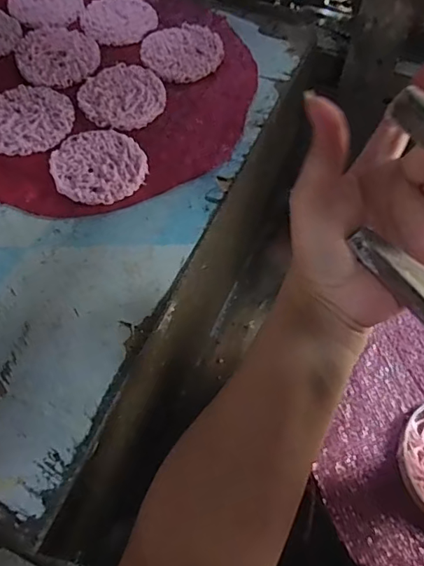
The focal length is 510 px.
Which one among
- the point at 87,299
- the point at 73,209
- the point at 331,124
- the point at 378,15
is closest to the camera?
the point at 331,124

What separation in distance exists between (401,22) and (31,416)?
53.5 cm

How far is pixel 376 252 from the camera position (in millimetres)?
276

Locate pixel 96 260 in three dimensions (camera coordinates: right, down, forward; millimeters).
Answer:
(-87, -17, 382)

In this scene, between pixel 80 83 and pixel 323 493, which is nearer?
pixel 323 493

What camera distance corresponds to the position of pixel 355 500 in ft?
1.075

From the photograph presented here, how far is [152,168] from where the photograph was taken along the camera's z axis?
1.405 feet

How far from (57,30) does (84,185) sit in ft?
0.665

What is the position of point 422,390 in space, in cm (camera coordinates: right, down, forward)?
(15.2, 7.7, 37.6)

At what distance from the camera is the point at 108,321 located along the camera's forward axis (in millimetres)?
355

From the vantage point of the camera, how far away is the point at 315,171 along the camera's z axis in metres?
0.269

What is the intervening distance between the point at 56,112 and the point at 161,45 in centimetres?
13.3

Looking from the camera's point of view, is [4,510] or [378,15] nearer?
[4,510]

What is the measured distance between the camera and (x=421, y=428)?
362 millimetres

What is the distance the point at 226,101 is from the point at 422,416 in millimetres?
314

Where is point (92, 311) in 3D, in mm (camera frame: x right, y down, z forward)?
(-84, 20, 359)

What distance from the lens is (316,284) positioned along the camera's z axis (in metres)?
0.285

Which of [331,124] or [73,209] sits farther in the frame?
[73,209]

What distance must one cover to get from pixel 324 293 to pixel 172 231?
0.151 m

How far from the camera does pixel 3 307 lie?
358 millimetres

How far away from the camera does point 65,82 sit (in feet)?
1.556

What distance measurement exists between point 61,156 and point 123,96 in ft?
0.286

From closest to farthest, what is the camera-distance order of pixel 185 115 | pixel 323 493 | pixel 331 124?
pixel 331 124, pixel 323 493, pixel 185 115
